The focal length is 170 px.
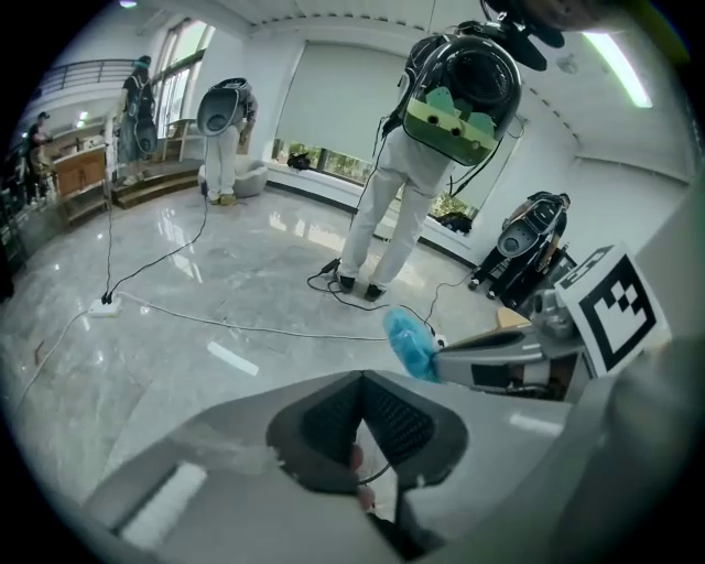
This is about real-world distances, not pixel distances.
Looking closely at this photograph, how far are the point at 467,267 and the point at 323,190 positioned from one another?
2557mm

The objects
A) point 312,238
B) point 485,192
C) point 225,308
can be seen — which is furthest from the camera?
point 485,192

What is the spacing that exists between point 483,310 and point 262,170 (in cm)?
300.8

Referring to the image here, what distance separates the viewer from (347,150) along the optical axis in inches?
78.36

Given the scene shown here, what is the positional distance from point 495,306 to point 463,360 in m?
2.19

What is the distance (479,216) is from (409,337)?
2786 millimetres

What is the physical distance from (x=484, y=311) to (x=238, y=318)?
1.97 metres

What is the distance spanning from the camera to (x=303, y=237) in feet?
4.28

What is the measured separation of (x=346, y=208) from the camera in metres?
2.31

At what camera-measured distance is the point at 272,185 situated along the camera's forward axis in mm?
2253

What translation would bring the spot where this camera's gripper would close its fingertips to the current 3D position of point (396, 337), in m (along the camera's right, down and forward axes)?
(0.032, -0.002, 0.058)

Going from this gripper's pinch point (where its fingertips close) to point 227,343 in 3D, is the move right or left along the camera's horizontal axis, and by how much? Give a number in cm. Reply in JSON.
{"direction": "left", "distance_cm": 49.5}

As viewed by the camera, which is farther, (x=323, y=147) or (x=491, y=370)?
(x=323, y=147)

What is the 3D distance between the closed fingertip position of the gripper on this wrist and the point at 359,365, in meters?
0.60

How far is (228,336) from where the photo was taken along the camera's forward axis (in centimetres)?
53.5

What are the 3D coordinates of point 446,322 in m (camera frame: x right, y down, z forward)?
(0.628, 0.237, 1.082)

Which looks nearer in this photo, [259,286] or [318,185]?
[259,286]

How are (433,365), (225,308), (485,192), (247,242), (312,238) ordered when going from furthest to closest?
(485,192), (312,238), (247,242), (225,308), (433,365)

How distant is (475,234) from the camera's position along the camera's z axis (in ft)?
7.03

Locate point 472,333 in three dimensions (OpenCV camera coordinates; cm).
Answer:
(85.8, 33.6, 108.7)

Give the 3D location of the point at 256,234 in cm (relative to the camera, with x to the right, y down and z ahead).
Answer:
(-77.0, -41.5, 111.8)

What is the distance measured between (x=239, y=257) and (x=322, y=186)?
6.047 feet

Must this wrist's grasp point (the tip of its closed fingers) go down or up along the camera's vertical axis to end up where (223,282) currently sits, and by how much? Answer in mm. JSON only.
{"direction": "up", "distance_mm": 84}

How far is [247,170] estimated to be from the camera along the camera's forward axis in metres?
1.68

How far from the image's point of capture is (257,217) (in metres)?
1.32

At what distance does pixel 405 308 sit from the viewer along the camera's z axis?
104.0cm

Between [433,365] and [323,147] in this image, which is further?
[323,147]
